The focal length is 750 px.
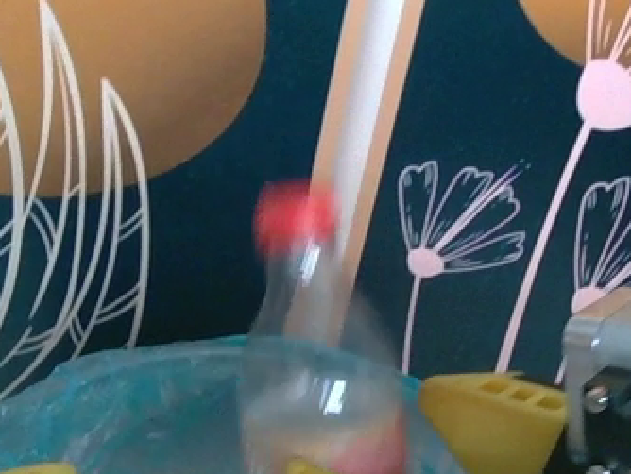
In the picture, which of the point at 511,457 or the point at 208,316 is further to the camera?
the point at 208,316

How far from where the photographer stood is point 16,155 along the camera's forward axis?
1.361ft

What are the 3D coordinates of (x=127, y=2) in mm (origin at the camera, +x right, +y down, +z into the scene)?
(-93, -118, 383)

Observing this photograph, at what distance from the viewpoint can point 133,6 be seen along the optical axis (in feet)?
1.262

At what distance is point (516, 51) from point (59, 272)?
0.301 metres

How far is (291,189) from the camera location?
1.491ft

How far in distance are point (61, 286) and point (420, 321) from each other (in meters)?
0.238

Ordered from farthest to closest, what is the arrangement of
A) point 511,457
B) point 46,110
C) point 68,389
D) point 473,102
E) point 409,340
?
point 409,340 → point 473,102 → point 46,110 → point 68,389 → point 511,457

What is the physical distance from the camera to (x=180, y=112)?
41.8cm

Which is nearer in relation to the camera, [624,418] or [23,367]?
[624,418]

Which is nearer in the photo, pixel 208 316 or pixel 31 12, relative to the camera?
pixel 31 12

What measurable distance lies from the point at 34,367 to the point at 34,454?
0.560ft

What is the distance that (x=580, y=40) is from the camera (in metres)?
0.436

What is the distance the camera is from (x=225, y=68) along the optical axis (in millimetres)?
409

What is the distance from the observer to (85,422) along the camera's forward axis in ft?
1.145

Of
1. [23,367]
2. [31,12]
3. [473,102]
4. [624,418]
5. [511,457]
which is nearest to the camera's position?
[624,418]

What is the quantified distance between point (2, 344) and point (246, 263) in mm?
156

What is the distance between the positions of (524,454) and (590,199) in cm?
28.6

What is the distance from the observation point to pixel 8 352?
0.479 m

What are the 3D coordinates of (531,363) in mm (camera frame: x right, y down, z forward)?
(170, 99, 575)

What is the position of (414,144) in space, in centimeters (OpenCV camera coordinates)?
(6.1, -5.7, 45.4)

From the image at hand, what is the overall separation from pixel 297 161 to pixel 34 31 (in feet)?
0.507

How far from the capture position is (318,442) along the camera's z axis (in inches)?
9.87
